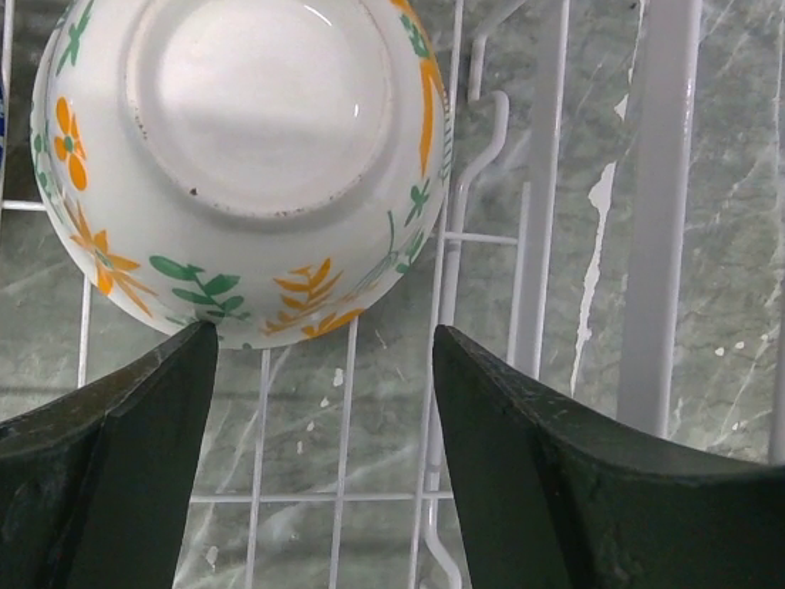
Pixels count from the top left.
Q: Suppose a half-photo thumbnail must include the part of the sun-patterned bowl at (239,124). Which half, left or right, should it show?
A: left
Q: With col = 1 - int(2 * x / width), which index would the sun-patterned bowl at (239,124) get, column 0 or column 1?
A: column 1
